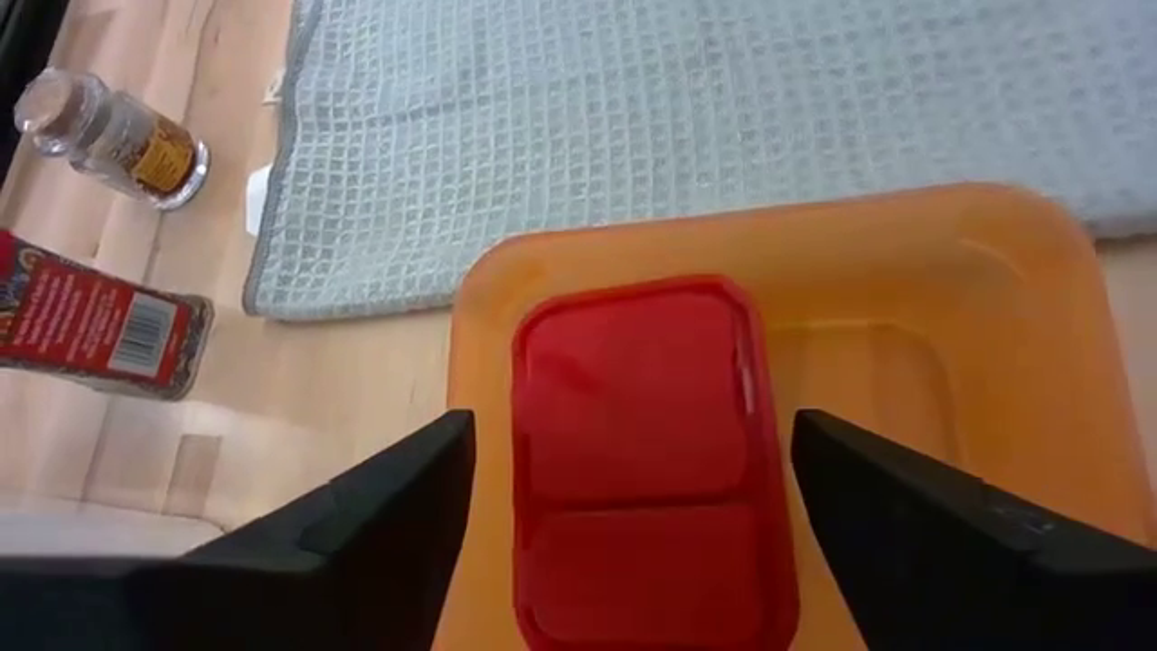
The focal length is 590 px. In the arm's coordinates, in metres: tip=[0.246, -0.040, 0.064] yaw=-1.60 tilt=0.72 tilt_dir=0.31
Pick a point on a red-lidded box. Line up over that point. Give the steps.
Red-lidded box: at (657, 563)
Where the gripper would land: (637, 433)
Error right in the picture ~ 0.004 m
Error up in the picture ~ -0.022 m
Picture right, in the arm's axes = (cos(yaw), sin(yaw)) = (cos(-1.60), sin(-1.60)) = (-0.029, -1.000)
Picture up, in the arm's axes = (-sin(yaw), cos(yaw)) = (1.000, -0.029)
Move = error right * picture right + error up * picture up = 0.004 * (-0.029, -1.000) + (-0.022) * (1.000, -0.029) = (-0.022, -0.003) m
Target = tip + move = (0.246, -0.040) + (-0.022, -0.003) = (0.224, -0.043) m
Length of the move = sqrt((-0.022)**2 + (-0.003)**2) = 0.022 m
Already lined up (within 0.02 m)? 0.022 >= 0.02, so no
